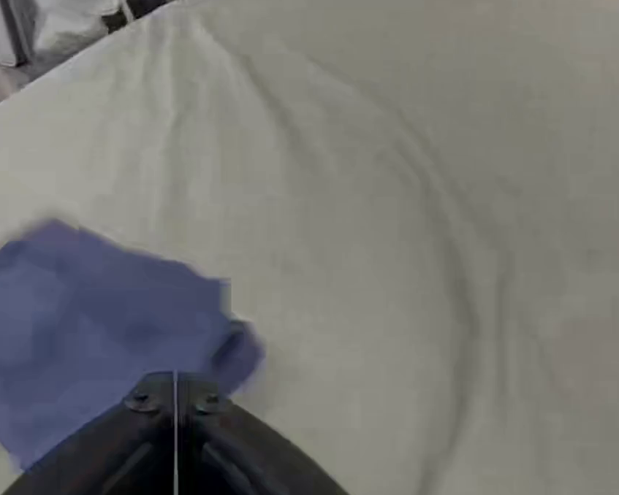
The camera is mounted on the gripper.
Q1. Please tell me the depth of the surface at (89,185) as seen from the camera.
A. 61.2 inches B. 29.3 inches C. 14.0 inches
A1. C

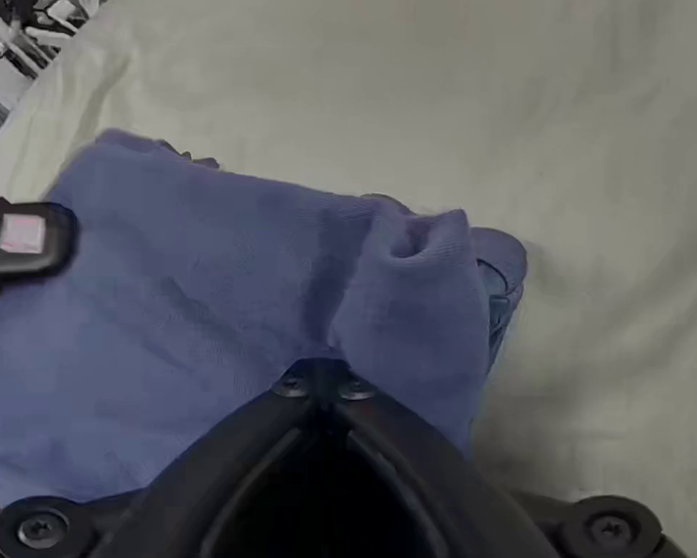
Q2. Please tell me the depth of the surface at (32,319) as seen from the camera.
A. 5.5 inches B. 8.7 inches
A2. A

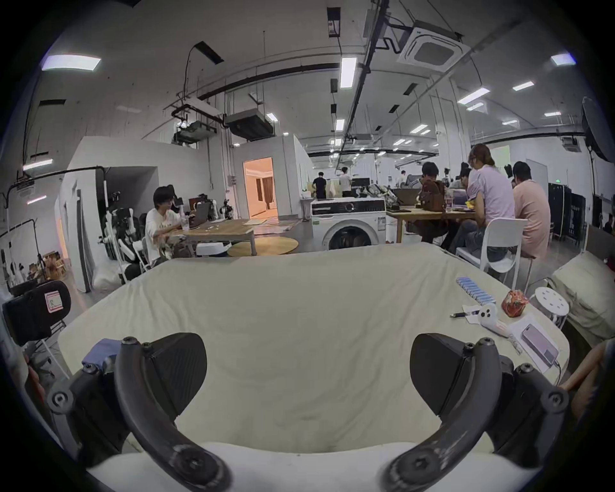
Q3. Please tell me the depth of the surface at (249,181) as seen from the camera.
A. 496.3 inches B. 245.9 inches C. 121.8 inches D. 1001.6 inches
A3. B

